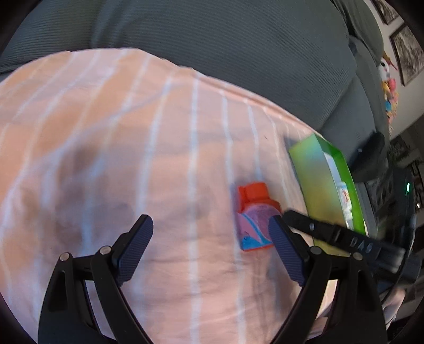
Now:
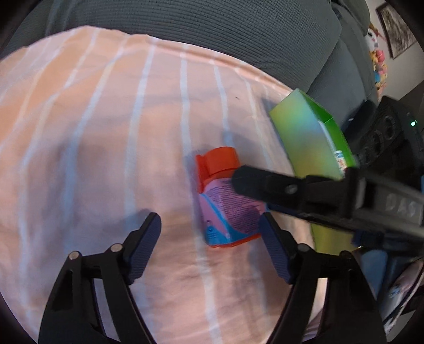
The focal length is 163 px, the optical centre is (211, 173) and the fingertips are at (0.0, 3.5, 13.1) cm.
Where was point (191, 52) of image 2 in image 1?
[230, 90]
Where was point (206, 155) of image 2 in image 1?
[246, 187]
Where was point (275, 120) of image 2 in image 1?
[293, 156]
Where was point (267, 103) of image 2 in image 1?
[287, 141]
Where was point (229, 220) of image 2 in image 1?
[262, 232]
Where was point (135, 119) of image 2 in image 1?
[191, 152]
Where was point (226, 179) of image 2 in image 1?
[260, 205]
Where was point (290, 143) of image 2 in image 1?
[303, 177]
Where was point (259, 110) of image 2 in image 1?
[281, 147]
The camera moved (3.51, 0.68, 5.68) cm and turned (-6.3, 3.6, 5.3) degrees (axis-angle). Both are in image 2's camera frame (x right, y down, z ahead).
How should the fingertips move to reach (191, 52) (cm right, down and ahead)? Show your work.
Same point in image 1: (230, 90)
Lens distortion: too large to triangulate
Depth by eye ~ 21.5 cm
Right of the camera ~ -3.3 cm
Down from the camera ~ -20.2 cm
Offset = (right, down, depth) - fingertips = (-3.3, -20.2, 21.5) - (0.0, 3.5, 13.1) = (-3.3, -23.7, 8.4) cm
Between the fingers? no
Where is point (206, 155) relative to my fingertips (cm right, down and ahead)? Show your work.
Same point in image 1: (246, 187)
Lens distortion: small
Corrected for the turn = (246, 187) rotated by (6.3, -3.6, -5.3) degrees = (236, 166)
Parallax in x = 236 - 206 = 30 px
Pixels from centre = 236 - 211 = 25 px
Depth = (focal length * move right - pixels from centre * move ahead) / parallax = (163 * 3.51 - 25 * 5.68) / 30 = (572.13 - 142) / 30 = 430.13 / 30 = 14.3 cm
Right of the camera = (x - centre x) * depth / focal length = (206 - 211) * 14.3 / 163 = -0.4 cm
Down from the camera = (y - centre y) * depth / focal length = (155 - 173) * 14.3 / 163 = -1.6 cm
Offset = (right, down, depth) - fingertips = (-0.4, -1.6, 14.3) - (0.0, 3.5, 13.1) = (-0.4, -5.1, 1.2) cm
Between the fingers? no
